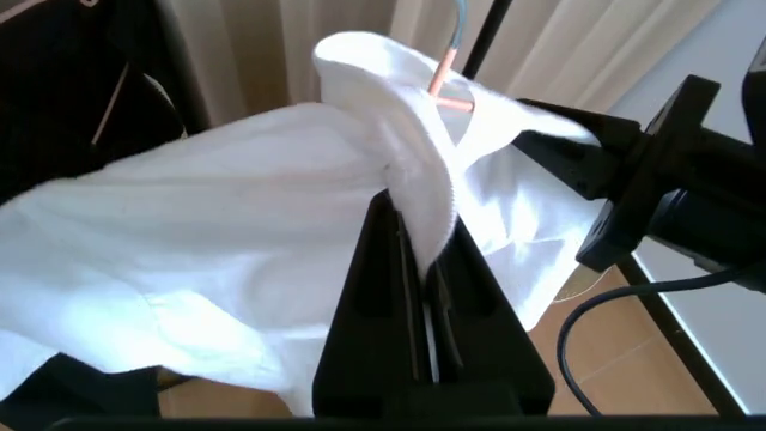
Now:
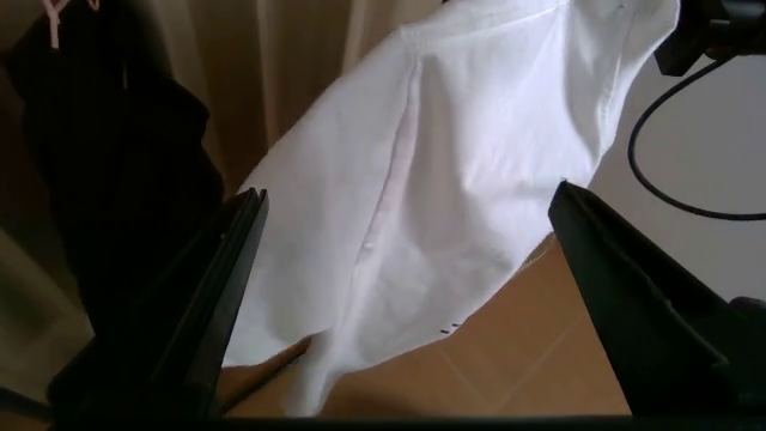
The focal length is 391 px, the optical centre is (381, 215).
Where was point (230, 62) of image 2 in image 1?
[257, 45]
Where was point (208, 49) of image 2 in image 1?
[233, 30]
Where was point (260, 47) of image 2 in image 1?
[289, 32]
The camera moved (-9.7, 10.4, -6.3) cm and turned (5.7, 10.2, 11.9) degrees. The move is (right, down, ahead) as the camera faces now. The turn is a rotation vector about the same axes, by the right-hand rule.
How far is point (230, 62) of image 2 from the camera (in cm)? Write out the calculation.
Same point in image 1: (257, 45)
Lens distortion: small
Without the rotation = (257, 45) rotated by (-5.7, -10.2, -11.9) degrees = (150, 115)
Disparity in x = 150 - 230 = -80 px
Pixels from centre = 150 - 381 = -231 px
Depth = (focal length × move right - pixels from centre × move ahead) / disparity = (391 × (-9.7) - (-231) × (-6.3)) / (-80) = (-3792.7 - 1455.3) / (-80) = -5248 / (-80) = 65.6 cm
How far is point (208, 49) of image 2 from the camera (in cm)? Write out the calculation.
Same point in image 1: (233, 30)
Lens distortion: small
Without the rotation = (233, 30) rotated by (-5.7, -10.2, -11.9) degrees = (121, 103)
Disparity in x = 121 - 208 = -87 px
Pixels from centre = 121 - 381 = -260 px
Depth = (focal length × move right - pixels from centre × move ahead) / disparity = (391 × (-9.7) - (-260) × (-6.3)) / (-87) = (-3792.7 - 1638) / (-87) = -5430.7 / (-87) = 62.4 cm
